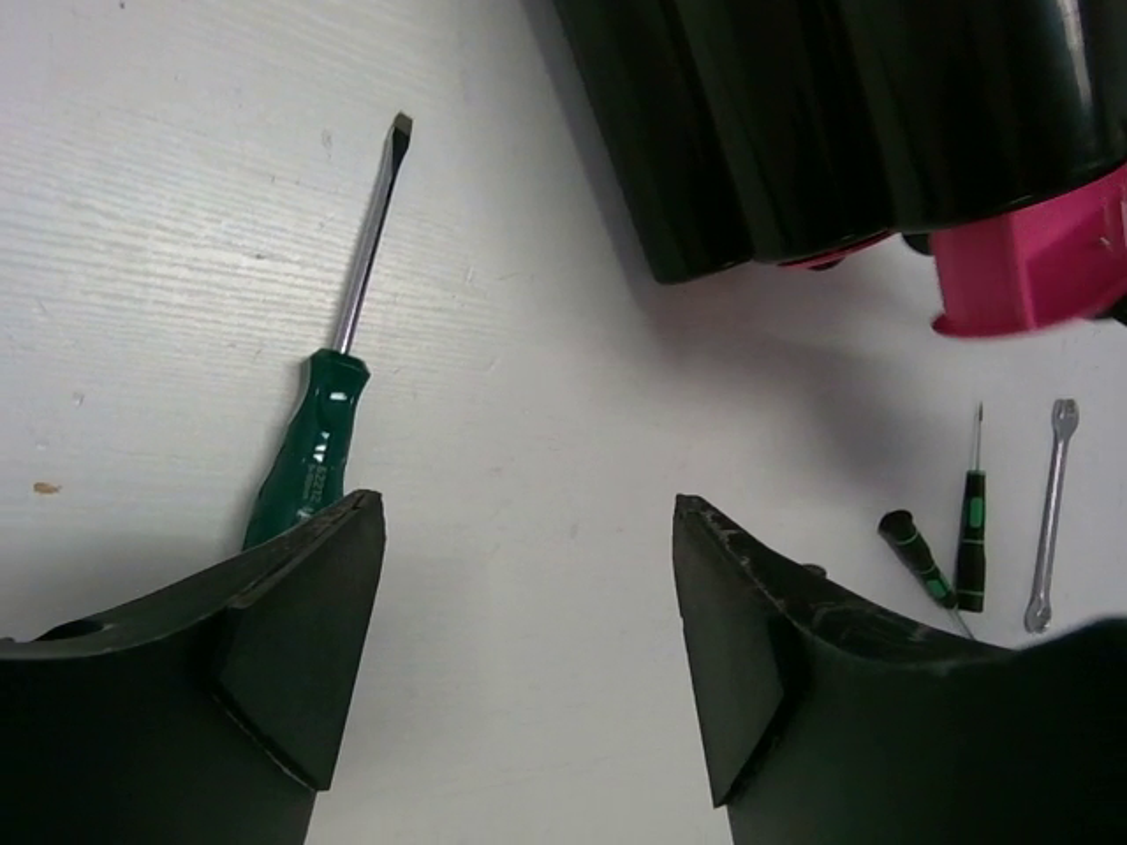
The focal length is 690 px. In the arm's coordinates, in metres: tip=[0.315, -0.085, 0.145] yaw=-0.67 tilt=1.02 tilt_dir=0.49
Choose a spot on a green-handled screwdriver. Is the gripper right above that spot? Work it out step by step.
Green-handled screwdriver: at (303, 483)
Spot straight below the gripper: (346, 475)
Gap right in the picture ≈ -0.021 m
Gap up in the picture ≈ -0.001 m
Picture right, in the arm's axes = (cos(yaw), sin(yaw)) = (cos(-0.67), sin(-0.67)) = (0.784, -0.621)
Picture up, in the arm's axes = (-sin(yaw), cos(yaw)) = (0.621, 0.784)
Move = gap right * picture right + gap up * picture up = -0.021 * (0.784, -0.621) + (-0.001) * (0.621, 0.784) = (-0.017, 0.012) m
Target = tip + move = (0.315, -0.085) + (-0.017, 0.012) = (0.298, -0.073) m
Length of the move = sqrt((-0.017)^2 + 0.012^2) = 0.021 m
Lined up (within 0.02 m)? 0.021 >= 0.02, so no
